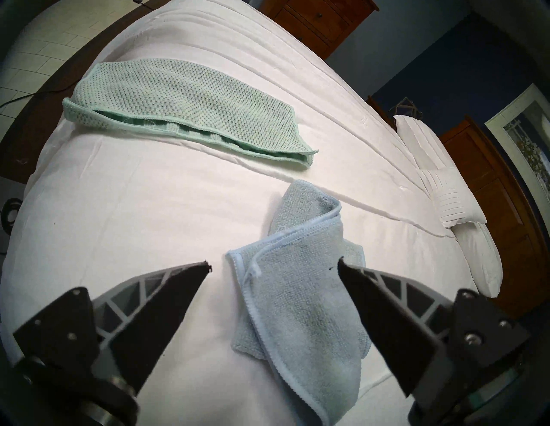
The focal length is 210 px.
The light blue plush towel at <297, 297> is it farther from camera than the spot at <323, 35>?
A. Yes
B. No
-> B.
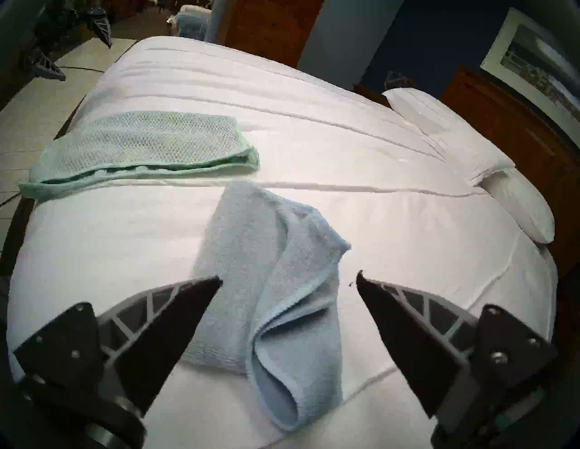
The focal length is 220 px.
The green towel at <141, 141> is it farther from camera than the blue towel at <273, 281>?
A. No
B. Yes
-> B.
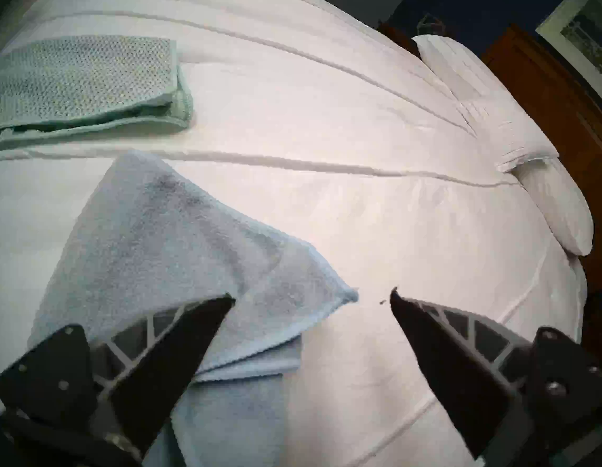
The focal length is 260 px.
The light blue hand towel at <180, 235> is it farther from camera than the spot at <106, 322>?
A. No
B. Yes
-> B.
